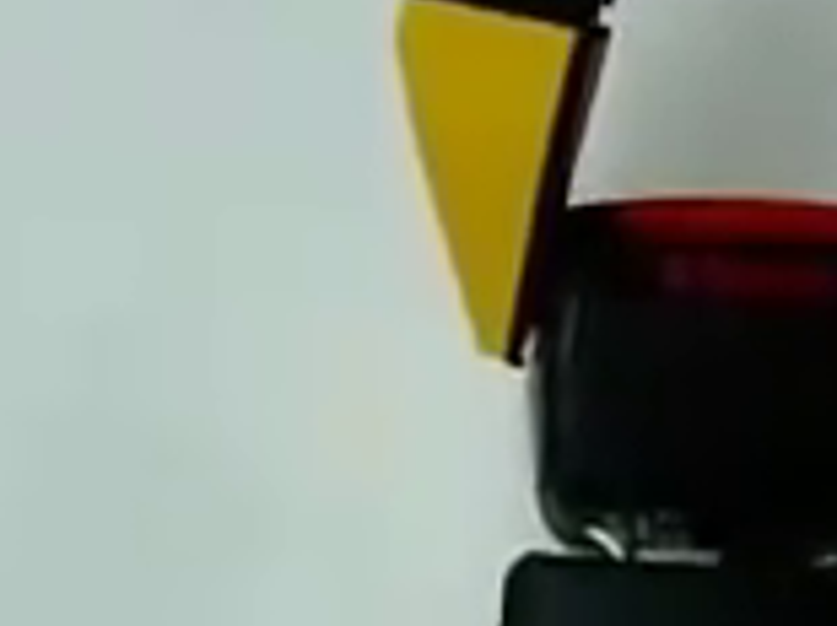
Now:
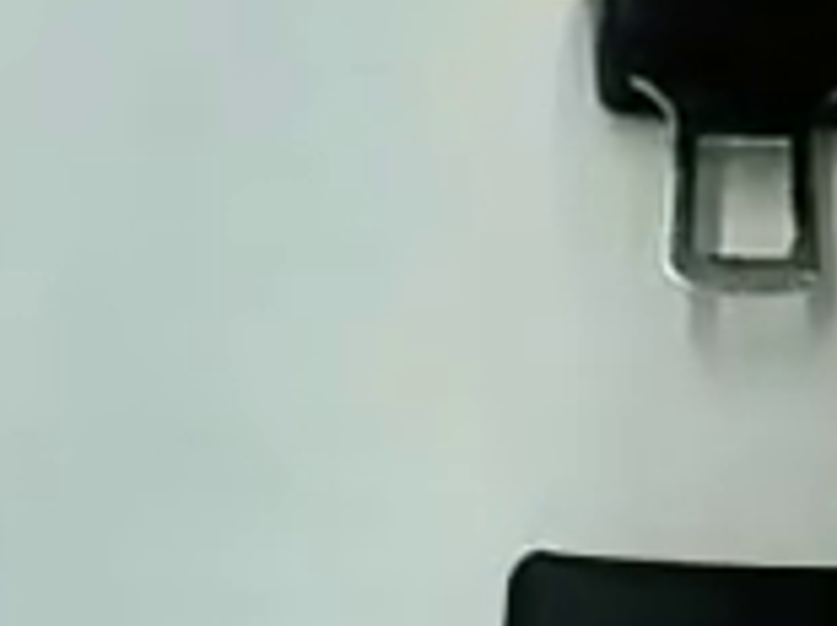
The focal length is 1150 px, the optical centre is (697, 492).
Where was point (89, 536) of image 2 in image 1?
[82, 550]
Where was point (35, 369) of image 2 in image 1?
[25, 383]
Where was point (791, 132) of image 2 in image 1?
moved
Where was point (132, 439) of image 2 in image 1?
[123, 452]
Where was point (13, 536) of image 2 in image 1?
[6, 551]
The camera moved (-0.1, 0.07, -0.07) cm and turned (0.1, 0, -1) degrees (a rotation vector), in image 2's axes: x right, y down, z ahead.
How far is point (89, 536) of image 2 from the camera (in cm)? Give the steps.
Same point in image 1: (82, 550)
Lens distortion: too large to triangulate
Depth by eye ≈ 15.3 cm
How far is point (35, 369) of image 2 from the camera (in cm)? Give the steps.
Same point in image 1: (25, 383)
Lens distortion: too large to triangulate
Depth by eye ≈ 16.5 cm
